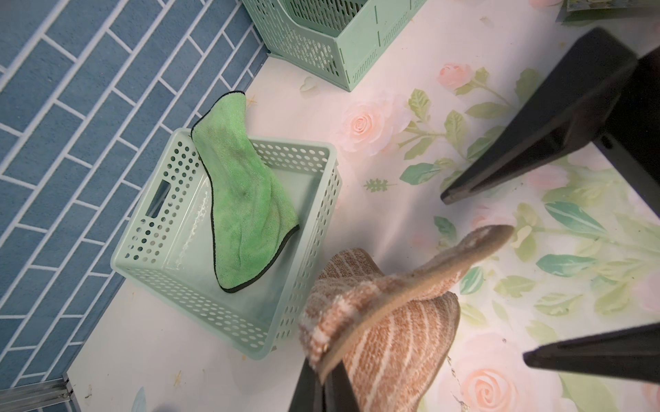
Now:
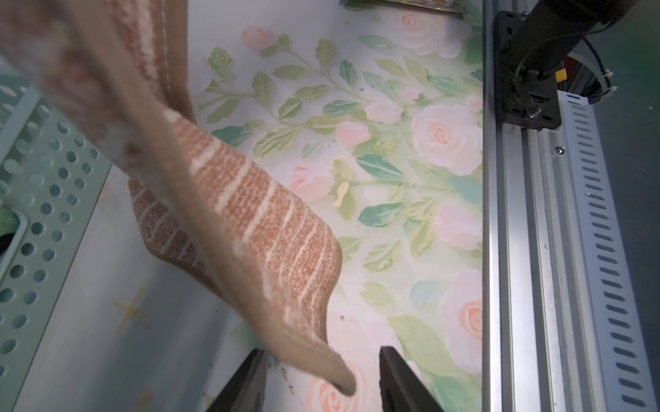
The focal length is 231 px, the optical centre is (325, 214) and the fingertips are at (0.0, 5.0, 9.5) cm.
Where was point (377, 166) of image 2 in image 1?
[571, 215]
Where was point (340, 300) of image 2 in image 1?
[505, 326]
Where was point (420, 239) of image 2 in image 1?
[610, 299]
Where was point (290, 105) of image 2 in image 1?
[480, 145]
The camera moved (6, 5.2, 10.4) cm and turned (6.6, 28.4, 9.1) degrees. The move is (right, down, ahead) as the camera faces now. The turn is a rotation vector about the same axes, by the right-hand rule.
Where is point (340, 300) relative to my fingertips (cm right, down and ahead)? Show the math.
In image 1: (505, 326)
Lens distortion: small
Corrected for the turn = (505, 326) rotated by (-6.6, -28.4, -9.1) degrees = (382, 314)
Parallax in x = 382 - 340 = 42 px
Pixels from centre = 382 - 325 = 57 px
Depth = (focal length * move right - pixels from centre * move ahead) / parallax = (231 * 6 - 57 * 10.4) / 42 = (1386 - 592.8) / 42 = 793.2 / 42 = 18.9 cm
Right of the camera: about 1.3 cm
Down from the camera: about 6.6 cm
From the fingertips = (right, down, depth) - fingertips = (1.3, 6.6, 18.9) - (0.0, 5.0, 9.5) = (1.3, 1.6, 9.4) cm
Would the fingertips close on that exact spot? no
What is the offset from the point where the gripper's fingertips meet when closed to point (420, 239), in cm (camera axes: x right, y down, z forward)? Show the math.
In image 1: (610, 299)
Lens distortion: small, but non-square pixels can throw off triangulation
Depth by eye: about 21.7 cm
Right of the camera: about 9.0 cm
Down from the camera: about 2.2 cm
From the fingertips = (right, down, depth) - fingertips = (9.0, 2.2, 21.7) - (0.0, 5.0, 9.5) = (9.0, -2.8, 12.2) cm
Would the fingertips close on that exact spot? no
